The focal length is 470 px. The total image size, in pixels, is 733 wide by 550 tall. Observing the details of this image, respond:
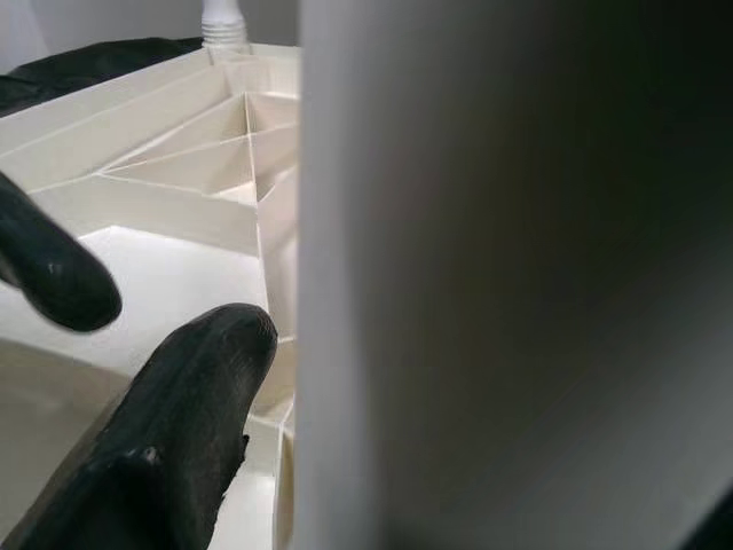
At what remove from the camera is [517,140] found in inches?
4.06

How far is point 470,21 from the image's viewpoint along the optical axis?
0.111 m

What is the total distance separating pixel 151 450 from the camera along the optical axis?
60 mm

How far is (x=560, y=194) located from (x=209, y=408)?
0.262 feet

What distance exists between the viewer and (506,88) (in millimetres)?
105

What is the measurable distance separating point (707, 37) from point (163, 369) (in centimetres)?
11.3

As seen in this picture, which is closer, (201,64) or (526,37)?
(526,37)

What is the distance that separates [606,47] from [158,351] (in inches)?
4.04

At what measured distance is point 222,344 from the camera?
0.069m

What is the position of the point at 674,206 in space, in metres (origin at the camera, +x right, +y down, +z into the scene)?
(0.070, -0.014, 0.105)

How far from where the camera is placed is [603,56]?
0.091 metres

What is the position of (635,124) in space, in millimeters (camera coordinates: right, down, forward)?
(56, -30, 96)

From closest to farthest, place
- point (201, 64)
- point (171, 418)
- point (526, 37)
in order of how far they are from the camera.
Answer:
point (171, 418)
point (526, 37)
point (201, 64)

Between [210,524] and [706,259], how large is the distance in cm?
11.5

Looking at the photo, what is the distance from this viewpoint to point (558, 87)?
9.5 cm

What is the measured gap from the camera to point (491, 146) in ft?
0.367

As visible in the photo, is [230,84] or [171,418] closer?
[171,418]

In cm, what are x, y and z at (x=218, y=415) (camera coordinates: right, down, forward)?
(-2.1, 2.1, 6.5)

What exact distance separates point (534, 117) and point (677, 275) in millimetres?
50

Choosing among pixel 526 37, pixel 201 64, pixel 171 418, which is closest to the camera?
pixel 171 418

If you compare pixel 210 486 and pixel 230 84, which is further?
pixel 230 84

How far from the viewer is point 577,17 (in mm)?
90
